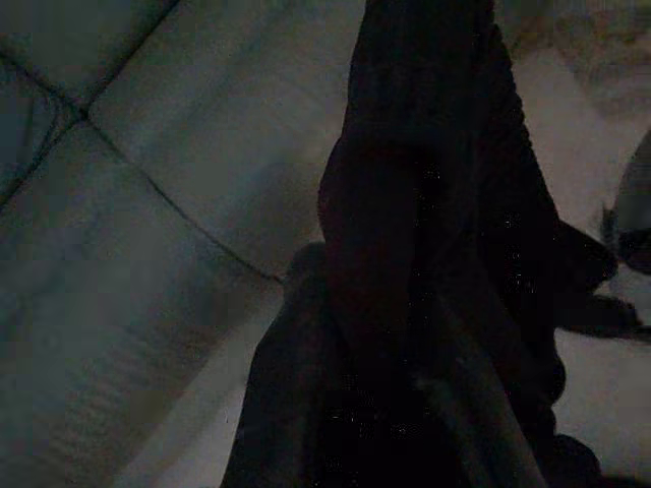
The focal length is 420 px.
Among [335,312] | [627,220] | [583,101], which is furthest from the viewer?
[583,101]

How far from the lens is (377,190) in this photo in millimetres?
60

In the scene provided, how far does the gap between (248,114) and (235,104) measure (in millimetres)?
31

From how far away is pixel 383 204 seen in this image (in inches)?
2.34

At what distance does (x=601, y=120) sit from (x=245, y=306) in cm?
72.5

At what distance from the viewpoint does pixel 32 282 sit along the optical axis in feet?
1.889

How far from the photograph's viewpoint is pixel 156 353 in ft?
1.676

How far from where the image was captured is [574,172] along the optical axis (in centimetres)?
74.1

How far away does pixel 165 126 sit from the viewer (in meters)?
0.598

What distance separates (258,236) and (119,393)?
0.259 metres

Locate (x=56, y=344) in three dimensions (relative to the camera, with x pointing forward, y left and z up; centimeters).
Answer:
(50.4, 33.6, -12.2)

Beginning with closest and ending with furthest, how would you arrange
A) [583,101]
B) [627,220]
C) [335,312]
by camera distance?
1. [335,312]
2. [627,220]
3. [583,101]

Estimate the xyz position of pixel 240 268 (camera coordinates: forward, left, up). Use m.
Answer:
(0.530, 0.113, -0.030)

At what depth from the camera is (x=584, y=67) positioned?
814 millimetres

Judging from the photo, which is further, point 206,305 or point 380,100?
point 206,305

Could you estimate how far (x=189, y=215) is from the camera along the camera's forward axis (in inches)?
19.97

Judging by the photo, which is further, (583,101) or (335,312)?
(583,101)

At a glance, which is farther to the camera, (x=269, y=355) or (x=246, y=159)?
(x=246, y=159)

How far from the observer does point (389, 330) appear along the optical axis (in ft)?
0.198

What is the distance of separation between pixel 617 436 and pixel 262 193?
60.6cm

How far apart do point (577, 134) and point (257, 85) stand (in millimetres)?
605

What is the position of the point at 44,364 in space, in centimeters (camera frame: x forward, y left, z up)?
(50.0, 34.8, -14.6)
